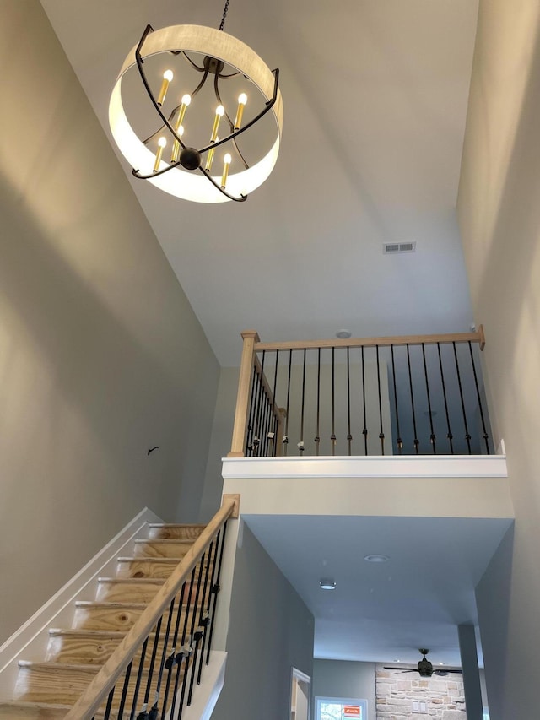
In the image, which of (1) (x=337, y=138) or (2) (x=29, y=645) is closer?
(2) (x=29, y=645)

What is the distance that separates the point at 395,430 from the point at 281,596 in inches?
156

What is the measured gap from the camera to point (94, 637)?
130 inches

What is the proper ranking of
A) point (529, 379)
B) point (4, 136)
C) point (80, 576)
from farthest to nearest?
point (80, 576) > point (4, 136) > point (529, 379)

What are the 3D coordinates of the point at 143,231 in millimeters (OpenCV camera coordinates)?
(-1195, -1207, 4969)

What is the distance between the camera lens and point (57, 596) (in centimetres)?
350

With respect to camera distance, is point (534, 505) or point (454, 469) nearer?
point (534, 505)

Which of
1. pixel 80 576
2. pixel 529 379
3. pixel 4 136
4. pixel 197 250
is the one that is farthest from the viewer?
pixel 197 250

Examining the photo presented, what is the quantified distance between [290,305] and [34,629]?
4009 millimetres

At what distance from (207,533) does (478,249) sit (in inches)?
104

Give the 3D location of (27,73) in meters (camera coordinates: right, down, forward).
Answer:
(-1.55, -1.83, 3.37)

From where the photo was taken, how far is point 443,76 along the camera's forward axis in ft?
12.3

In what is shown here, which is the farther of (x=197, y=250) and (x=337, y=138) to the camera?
(x=197, y=250)

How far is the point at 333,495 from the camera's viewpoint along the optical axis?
3432 mm

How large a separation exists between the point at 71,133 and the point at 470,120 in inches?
115

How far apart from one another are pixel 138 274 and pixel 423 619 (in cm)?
491

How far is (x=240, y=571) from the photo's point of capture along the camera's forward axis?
136 inches

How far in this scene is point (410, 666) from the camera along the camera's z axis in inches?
397

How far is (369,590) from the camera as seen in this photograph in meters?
5.11

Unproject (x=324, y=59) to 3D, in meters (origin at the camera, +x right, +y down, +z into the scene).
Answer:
(0.38, -2.10, 3.70)

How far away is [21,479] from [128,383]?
5.00ft

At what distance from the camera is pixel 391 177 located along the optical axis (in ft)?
14.8

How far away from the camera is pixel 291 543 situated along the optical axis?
396 centimetres
